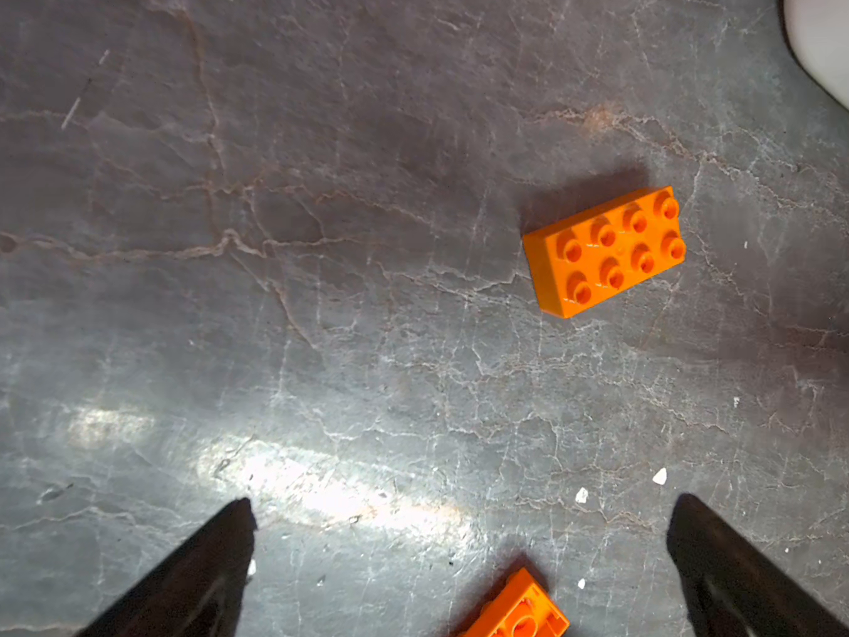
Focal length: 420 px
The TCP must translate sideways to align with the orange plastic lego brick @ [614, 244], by 61 millimeters to the right.
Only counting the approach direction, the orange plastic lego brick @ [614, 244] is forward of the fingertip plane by 91 millimeters.
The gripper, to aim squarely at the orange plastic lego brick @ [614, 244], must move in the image up.
